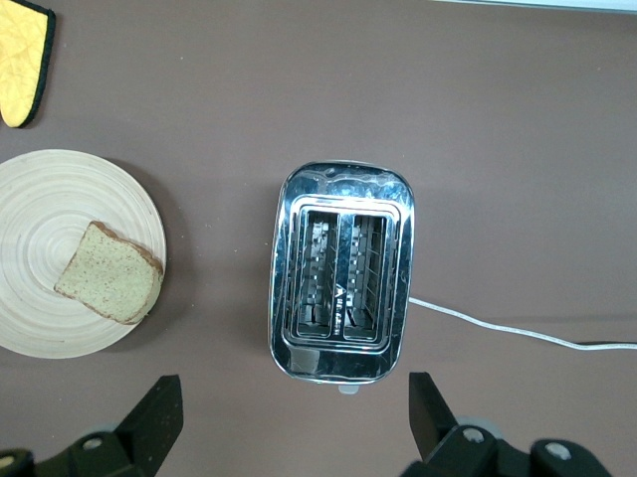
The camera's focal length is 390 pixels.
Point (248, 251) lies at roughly 604 mm from the camera.
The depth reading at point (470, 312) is 611 mm.
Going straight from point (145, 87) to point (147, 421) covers 592 mm.
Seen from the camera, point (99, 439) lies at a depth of 106 mm.
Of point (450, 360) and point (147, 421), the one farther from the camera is point (450, 360).
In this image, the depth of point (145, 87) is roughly 589 mm.
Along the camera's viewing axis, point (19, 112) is 573 mm out.
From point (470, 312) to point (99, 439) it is 591 mm.
